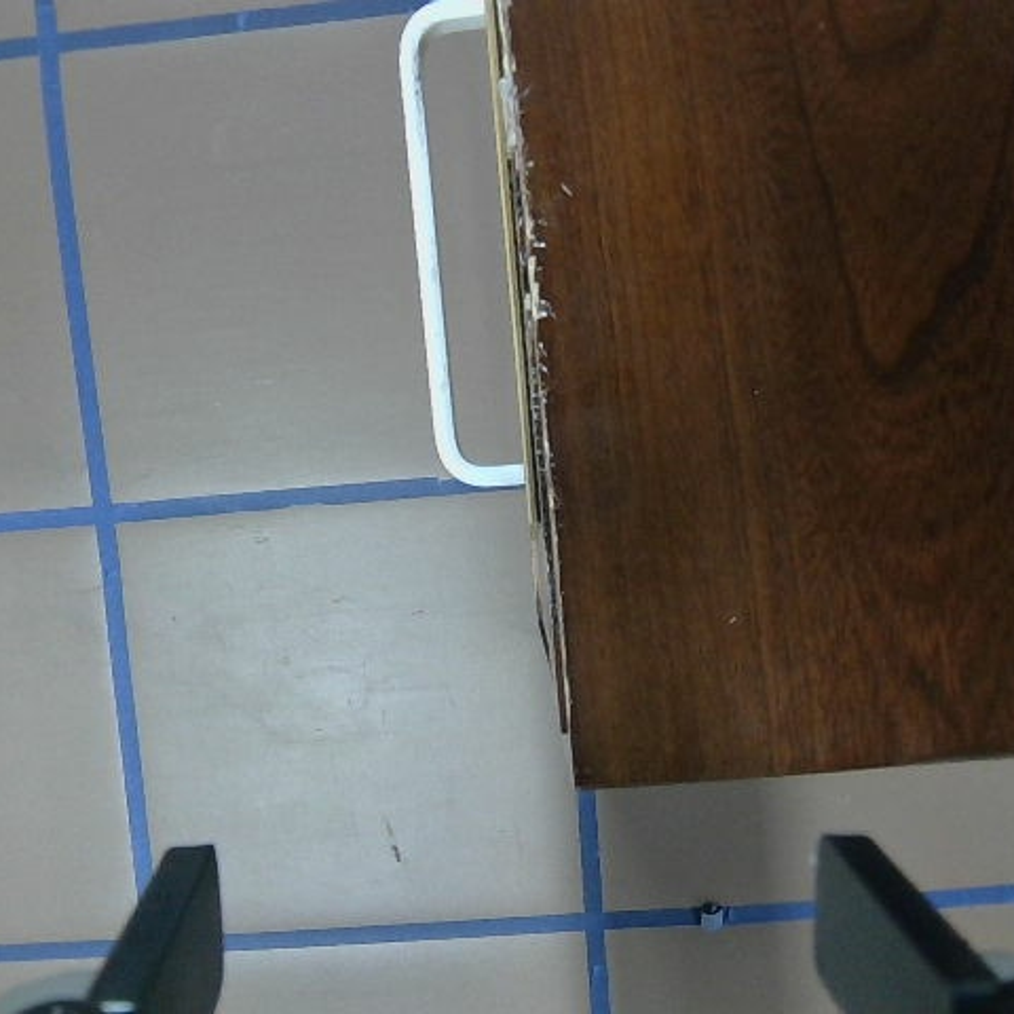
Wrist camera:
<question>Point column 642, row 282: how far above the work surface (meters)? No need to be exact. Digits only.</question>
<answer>0.21</answer>
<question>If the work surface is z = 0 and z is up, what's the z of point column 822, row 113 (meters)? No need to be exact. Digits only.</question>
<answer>0.21</answer>
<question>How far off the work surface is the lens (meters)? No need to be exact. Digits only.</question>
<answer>0.51</answer>
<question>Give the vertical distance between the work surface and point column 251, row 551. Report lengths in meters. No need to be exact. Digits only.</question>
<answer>0.00</answer>
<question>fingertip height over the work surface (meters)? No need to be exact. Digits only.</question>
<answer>0.35</answer>
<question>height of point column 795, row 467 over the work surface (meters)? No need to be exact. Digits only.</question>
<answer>0.21</answer>
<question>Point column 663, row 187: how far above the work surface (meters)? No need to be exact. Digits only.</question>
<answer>0.21</answer>
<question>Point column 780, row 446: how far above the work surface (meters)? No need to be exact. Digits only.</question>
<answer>0.21</answer>
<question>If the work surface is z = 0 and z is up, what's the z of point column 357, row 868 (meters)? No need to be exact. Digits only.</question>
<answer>0.00</answer>
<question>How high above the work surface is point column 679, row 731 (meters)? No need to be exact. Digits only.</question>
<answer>0.21</answer>
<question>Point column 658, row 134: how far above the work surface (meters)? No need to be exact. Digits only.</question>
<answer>0.21</answer>
